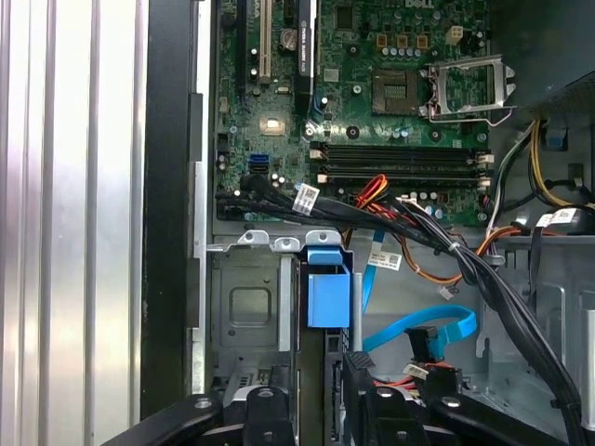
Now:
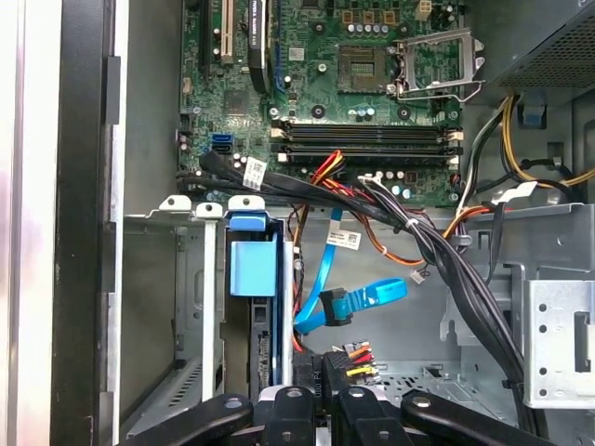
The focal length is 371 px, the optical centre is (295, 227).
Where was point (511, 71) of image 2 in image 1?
[545, 100]
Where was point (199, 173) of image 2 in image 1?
[238, 193]
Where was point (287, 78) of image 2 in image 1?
[324, 100]
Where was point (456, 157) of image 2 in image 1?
[488, 180]
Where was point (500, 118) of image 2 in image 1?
[527, 141]
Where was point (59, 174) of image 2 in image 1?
[145, 212]
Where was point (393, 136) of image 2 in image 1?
[425, 157]
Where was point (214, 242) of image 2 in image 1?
[289, 274]
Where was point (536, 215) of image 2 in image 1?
[579, 243]
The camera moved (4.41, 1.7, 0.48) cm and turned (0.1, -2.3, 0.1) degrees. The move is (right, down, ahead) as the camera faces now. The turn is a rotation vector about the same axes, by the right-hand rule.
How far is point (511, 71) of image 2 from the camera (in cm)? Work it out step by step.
Match in image 1: (545, 100)
Lens distortion: small
Corrected for the turn = (545, 100) rotated by (-0.1, 2.3, -0.1) degrees = (567, 97)
Parallax in x = 567 − 511 = 56 px
Pixels from centre = 567 − 295 = 272 px
Depth = (focal length × move right − pixels from centre × move ahead) / parallax = (371 × 4.41 − 272 × 0.48) / 56 = (1636.11 − 130.56) / 56 = 1505.55 / 56 = 26.9 cm
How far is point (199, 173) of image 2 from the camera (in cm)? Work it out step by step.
Match in image 1: (238, 193)
Lens distortion: small
Corrected for the turn = (238, 193) rotated by (-0.1, 2.3, -0.1) degrees = (253, 194)
Parallax in x = 253 − 199 = 54 px
Pixels from centre = 253 − 295 = -42 px
Depth = (focal length × move right − pixels from centre × move ahead) / parallax = (371 × 4.41 − (-42) × 0.48) / 54 = (1636.11 − (-20.16)) / 54 = 1656.27 / 54 = 30.7 cm
